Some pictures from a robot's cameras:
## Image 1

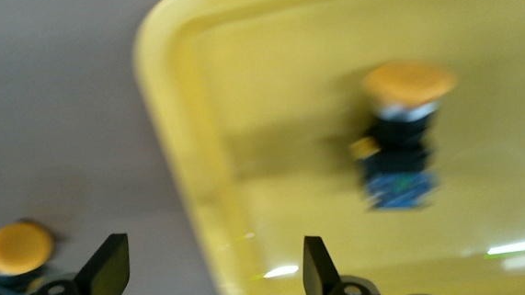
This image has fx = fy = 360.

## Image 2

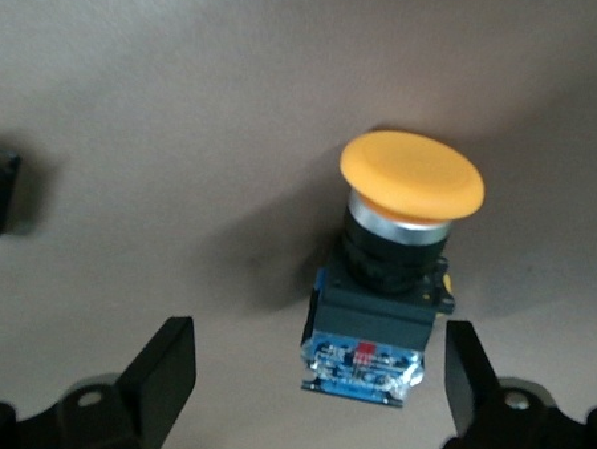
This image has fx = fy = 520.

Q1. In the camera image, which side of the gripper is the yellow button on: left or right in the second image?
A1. right

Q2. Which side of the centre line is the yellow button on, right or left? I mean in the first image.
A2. left

